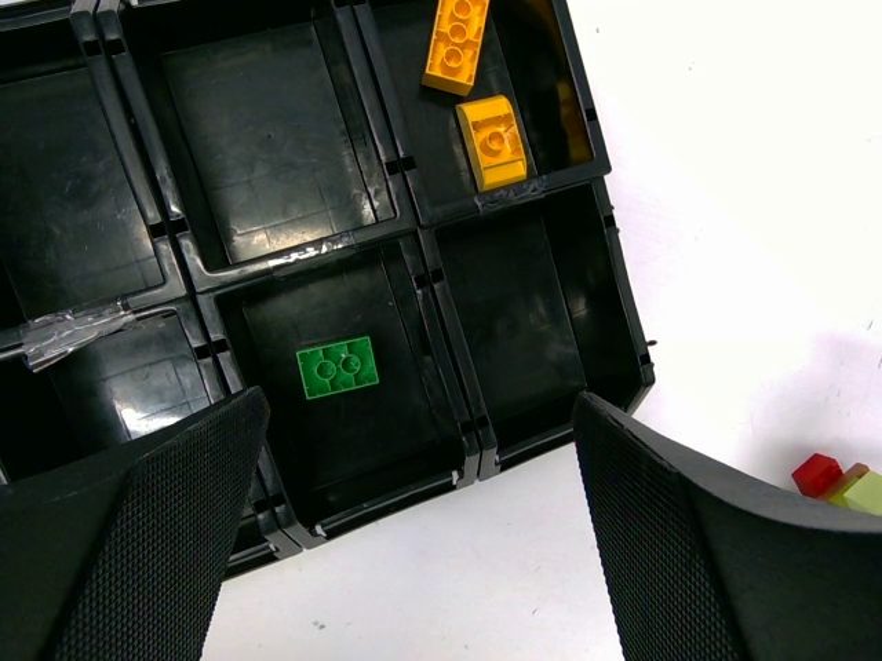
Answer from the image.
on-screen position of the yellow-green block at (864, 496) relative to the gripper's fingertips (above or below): Below
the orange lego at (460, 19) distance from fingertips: 29.9 cm
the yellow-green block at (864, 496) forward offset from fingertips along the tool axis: 8.9 cm
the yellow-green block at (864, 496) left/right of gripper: Right
